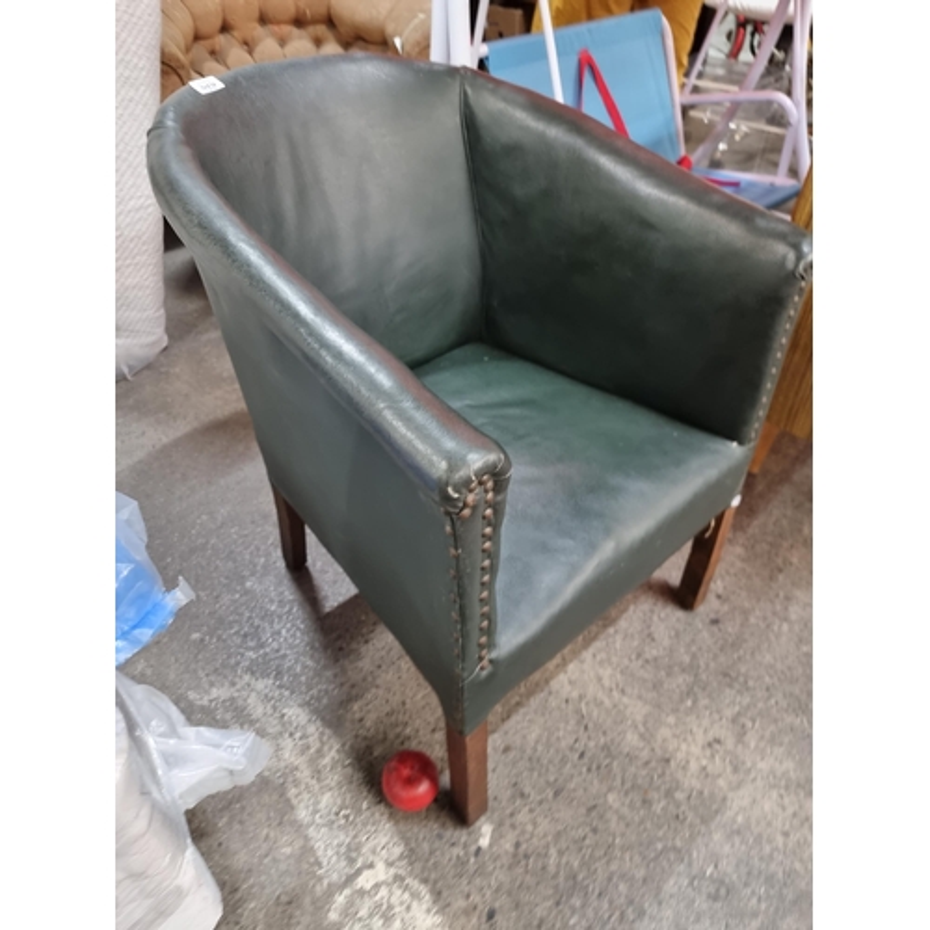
- camera-to-blue plastic chair located at (629, 88) distance: 1.87m
- the red rubber ball located at (410, 780) width, estimated: 0.07m
- which nearer the blue plastic bag located at (140, 584) or the chair seat cushion located at (581, 495): The chair seat cushion
- 3D distance between the red rubber ball located at (410, 780) and the chair seat cushion located at (581, 495): 0.42m
